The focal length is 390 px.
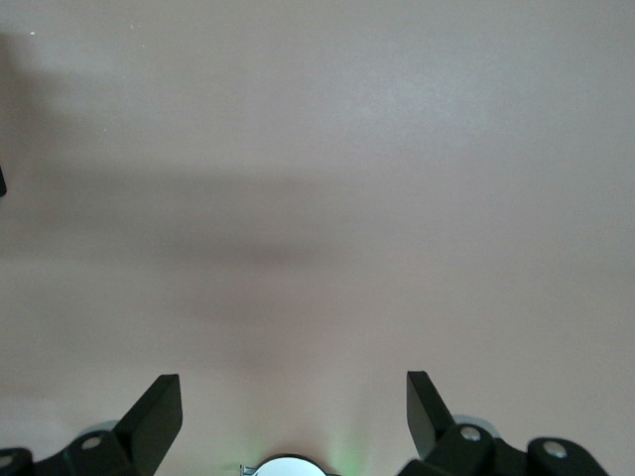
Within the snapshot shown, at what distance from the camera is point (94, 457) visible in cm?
9.7

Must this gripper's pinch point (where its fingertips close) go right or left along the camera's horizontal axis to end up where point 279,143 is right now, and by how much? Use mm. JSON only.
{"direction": "left", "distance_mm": 46}

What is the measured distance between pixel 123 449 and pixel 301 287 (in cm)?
48.6

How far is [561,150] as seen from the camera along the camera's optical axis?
520 mm

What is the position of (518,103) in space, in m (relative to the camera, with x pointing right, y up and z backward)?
(0.264, 0.181, -0.508)

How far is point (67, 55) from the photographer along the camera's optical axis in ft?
1.713

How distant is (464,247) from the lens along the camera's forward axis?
0.562 m

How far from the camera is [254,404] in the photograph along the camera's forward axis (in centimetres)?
65.2

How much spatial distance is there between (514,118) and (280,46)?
1.076 feet

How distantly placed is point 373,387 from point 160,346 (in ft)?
1.178

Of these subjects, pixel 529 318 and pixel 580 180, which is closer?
pixel 580 180

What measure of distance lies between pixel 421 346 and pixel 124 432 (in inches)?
21.73

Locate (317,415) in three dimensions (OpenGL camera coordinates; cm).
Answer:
(-0.3, -29.9, -65.2)

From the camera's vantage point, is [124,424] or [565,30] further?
[565,30]

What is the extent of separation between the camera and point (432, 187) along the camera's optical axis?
0.543 meters

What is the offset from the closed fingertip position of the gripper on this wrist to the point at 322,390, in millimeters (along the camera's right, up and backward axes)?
(16, -191, -474)

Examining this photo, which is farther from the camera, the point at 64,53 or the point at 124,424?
the point at 64,53

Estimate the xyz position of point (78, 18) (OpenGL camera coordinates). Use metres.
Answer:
(-0.323, 0.297, -0.509)

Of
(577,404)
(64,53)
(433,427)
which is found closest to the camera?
(433,427)

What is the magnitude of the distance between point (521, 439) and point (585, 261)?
322 mm

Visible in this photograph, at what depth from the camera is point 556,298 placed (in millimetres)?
575

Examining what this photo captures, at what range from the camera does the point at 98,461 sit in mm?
96

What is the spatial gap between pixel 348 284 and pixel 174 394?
45.4 cm

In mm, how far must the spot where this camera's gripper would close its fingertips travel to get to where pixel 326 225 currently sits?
410

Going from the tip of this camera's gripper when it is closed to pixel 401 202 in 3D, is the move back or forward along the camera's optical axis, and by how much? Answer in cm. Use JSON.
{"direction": "forward", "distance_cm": 38.7}

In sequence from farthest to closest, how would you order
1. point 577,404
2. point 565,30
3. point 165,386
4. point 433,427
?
point 577,404, point 565,30, point 165,386, point 433,427

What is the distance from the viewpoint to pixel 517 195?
53.9 centimetres
